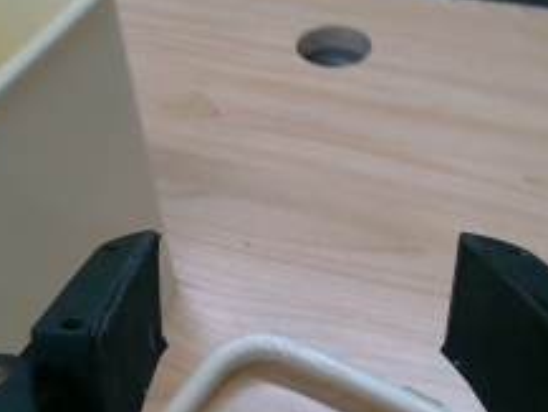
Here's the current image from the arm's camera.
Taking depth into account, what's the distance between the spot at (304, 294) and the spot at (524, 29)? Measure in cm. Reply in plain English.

A string stretched from the spot at (304, 294) to the spot at (524, 29) would measure 25.8 cm.

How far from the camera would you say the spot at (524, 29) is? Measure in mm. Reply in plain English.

From the lens, the spot at (524, 29) is about 379 mm away.

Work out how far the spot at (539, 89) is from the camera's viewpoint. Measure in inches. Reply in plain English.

From where the picture was taken, the spot at (539, 89) is about 13.2 in away.

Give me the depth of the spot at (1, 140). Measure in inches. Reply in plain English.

From the lens, the spot at (1, 140) is about 5.2 in away.

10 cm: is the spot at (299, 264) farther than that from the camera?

Yep.

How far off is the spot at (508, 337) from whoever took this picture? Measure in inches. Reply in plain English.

Measured from the camera, the spot at (508, 337) is 3.1 in away.

